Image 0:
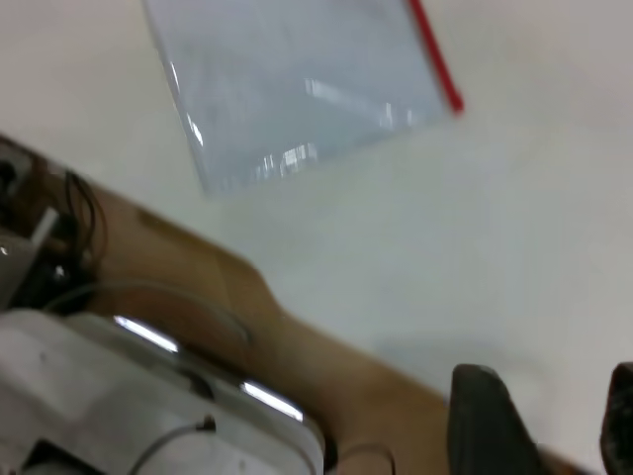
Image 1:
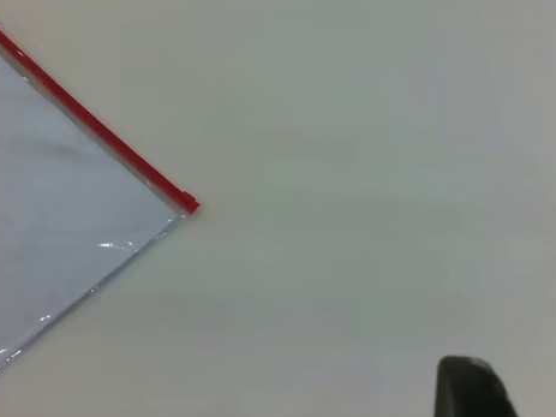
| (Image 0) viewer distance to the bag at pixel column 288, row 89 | 0.53 metres. |
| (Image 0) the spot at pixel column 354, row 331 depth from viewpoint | 0.51 metres. |
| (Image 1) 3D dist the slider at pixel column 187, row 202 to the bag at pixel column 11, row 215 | 0.13 metres. |
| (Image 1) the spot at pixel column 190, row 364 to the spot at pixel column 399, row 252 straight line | 0.17 metres. |
